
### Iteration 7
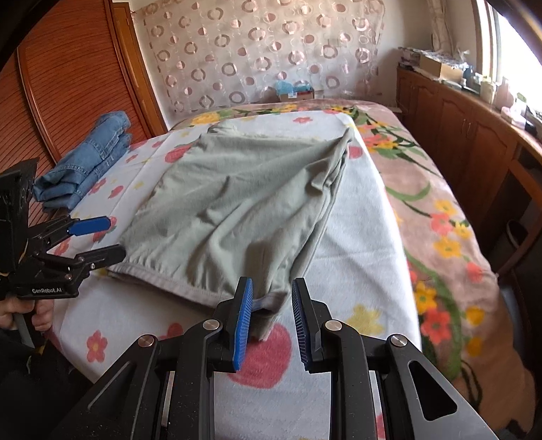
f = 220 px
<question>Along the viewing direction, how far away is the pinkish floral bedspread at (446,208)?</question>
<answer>approx. 48.9 cm</answer>
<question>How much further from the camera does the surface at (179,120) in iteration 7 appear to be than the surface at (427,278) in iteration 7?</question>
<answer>approx. 182.4 cm</answer>

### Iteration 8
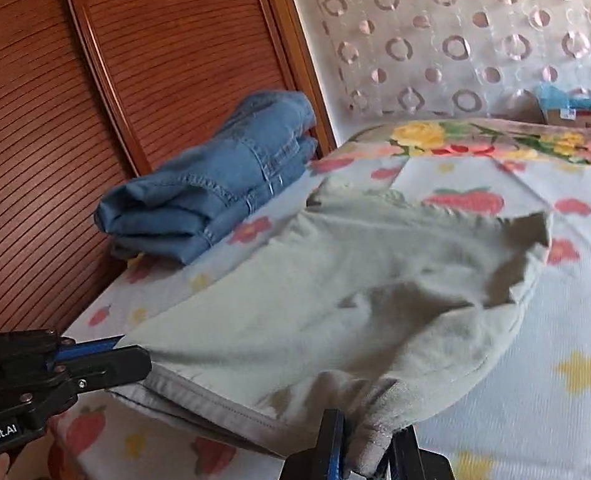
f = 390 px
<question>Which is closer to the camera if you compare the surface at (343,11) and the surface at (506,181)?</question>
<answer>the surface at (506,181)</answer>
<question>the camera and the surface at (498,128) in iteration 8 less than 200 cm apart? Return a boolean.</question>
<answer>true</answer>
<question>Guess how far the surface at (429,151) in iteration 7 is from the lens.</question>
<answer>approx. 136.0 cm</answer>
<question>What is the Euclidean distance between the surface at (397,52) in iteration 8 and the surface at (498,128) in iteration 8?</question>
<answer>approx. 93.6 cm</answer>
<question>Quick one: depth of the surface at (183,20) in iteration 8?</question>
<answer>approx. 102.3 cm</answer>
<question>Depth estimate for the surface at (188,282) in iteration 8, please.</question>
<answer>approx. 40.1 cm</answer>
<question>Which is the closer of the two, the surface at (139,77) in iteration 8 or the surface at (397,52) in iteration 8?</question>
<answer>the surface at (139,77) in iteration 8</answer>
